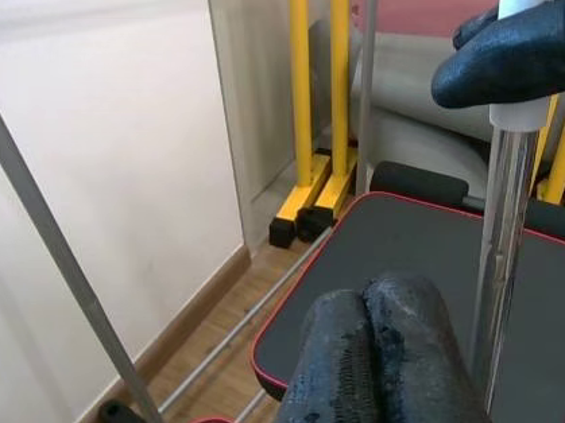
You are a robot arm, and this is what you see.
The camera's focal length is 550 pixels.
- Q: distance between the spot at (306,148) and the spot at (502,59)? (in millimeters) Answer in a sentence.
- Between the spot at (306,148) and the spot at (502,59), the distance is 1083 millimeters.
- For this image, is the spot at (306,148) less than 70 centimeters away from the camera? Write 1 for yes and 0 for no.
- 0
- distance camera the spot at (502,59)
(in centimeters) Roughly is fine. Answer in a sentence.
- The distance from the camera to the spot at (502,59) is 18 centimeters.
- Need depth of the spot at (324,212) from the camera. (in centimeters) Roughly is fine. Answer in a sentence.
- From the lens, the spot at (324,212) is about 125 centimeters away.
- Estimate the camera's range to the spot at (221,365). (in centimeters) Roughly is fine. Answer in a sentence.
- In this image, the depth of the spot at (221,365) is roughly 103 centimeters.
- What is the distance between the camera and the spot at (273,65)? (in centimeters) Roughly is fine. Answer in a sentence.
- From the lens, the spot at (273,65) is about 127 centimeters away.
